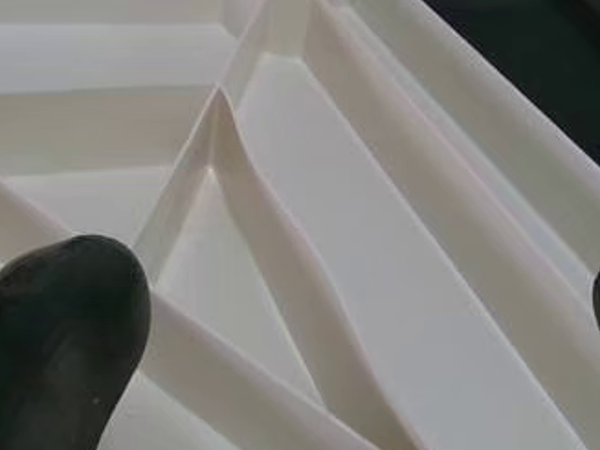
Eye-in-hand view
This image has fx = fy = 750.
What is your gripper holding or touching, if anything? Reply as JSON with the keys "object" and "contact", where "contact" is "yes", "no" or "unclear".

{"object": "white ribbed plastic piece", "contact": "unclear"}

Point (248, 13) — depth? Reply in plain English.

32.5 centimetres.

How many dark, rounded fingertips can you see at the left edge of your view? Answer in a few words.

Just one

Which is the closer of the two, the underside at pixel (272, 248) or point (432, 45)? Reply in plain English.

It's the underside at pixel (272, 248).

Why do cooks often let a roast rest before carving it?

Resting helps the meat keep more of its juices when it is cut.

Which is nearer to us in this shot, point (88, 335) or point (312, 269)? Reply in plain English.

That's point (88, 335).

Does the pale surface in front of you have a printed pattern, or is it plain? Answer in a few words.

Plain, with no print

